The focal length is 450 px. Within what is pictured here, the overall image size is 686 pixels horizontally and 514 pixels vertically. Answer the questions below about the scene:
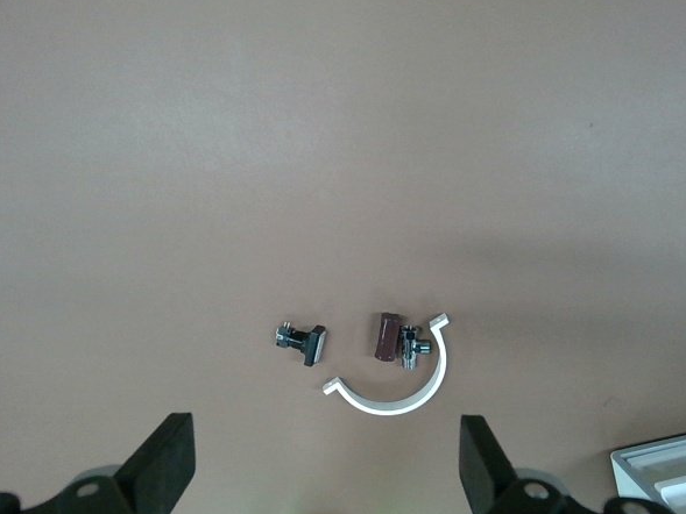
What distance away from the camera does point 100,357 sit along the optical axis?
0.651m

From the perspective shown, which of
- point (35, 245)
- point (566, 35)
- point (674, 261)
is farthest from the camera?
point (35, 245)

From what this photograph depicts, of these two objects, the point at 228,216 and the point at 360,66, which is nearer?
the point at 360,66

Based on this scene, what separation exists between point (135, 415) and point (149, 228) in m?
0.281

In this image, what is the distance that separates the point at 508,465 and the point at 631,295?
592mm

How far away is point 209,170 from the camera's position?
59.7 centimetres

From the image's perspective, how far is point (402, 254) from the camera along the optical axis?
1.978 feet

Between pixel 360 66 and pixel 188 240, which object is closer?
pixel 360 66

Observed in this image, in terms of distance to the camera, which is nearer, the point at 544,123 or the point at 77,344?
the point at 544,123

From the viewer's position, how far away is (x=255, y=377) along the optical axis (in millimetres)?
644

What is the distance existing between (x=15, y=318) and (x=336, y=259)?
465 mm

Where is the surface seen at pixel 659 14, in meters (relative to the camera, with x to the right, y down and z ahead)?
(0.380, -0.292, 0.537)

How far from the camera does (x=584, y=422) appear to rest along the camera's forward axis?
24.82 inches

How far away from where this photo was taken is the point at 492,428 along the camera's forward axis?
0.639 metres

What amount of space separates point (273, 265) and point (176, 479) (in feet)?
1.588

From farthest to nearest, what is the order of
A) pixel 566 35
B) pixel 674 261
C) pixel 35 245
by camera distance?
pixel 35 245 → pixel 674 261 → pixel 566 35

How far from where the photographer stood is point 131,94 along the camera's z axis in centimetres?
58.6

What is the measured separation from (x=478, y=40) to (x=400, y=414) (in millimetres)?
509

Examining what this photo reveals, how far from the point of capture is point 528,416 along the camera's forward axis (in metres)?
0.633

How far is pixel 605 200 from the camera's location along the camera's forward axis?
0.577 meters

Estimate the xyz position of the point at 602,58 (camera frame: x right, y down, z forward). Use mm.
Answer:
(319, -244, 548)

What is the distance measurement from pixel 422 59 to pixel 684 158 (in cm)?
35.7

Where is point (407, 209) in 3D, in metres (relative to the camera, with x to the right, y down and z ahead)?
(0.084, -0.061, 0.593)
